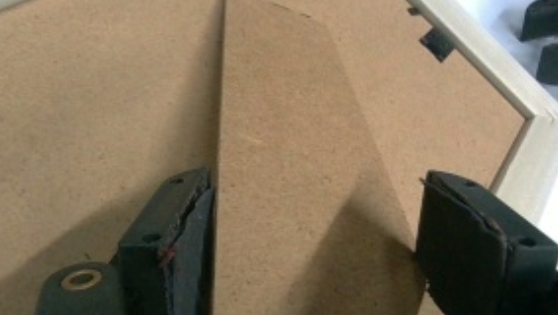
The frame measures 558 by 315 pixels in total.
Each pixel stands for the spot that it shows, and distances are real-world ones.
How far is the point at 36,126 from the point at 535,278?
12.2 cm

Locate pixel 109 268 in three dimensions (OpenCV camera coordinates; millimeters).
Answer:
(-27, 18, 68)

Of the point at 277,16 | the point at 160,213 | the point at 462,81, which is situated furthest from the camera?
the point at 462,81

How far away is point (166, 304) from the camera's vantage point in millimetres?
69

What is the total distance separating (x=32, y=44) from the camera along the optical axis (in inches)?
4.99

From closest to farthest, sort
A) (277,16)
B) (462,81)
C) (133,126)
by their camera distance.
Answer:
(133,126)
(277,16)
(462,81)

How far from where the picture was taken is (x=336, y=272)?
8.4 centimetres

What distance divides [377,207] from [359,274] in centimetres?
2.1

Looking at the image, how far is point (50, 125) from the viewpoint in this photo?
0.389ft

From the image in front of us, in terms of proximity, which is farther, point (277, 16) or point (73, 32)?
point (277, 16)

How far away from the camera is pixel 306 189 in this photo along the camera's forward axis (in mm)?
97

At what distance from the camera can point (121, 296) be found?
0.062 meters

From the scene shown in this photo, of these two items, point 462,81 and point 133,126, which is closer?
point 133,126

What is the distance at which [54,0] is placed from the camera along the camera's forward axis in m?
0.135

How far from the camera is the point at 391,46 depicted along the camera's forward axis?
19.0cm

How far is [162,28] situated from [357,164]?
81mm

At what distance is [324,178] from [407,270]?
28mm

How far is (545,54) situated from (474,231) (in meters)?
0.199

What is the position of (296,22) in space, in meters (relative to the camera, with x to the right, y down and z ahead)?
(0.007, -0.051, 0.167)

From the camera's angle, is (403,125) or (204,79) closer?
(204,79)

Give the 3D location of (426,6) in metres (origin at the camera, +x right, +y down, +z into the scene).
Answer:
(0.070, -0.071, 0.208)

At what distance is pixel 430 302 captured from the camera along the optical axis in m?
0.087
